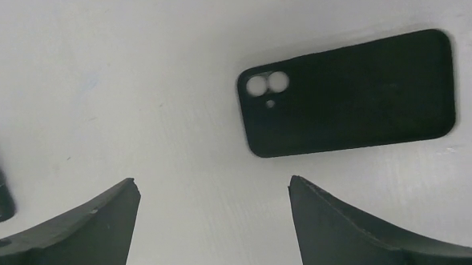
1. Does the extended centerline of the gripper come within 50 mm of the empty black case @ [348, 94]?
No
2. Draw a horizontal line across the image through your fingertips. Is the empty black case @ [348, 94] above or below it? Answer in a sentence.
In the image, the empty black case @ [348, 94] is above the fingertips.
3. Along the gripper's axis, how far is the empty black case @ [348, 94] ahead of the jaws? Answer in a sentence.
Projected onto the approach axis, the distance from the fingertips to the empty black case @ [348, 94] comes to 96 mm.
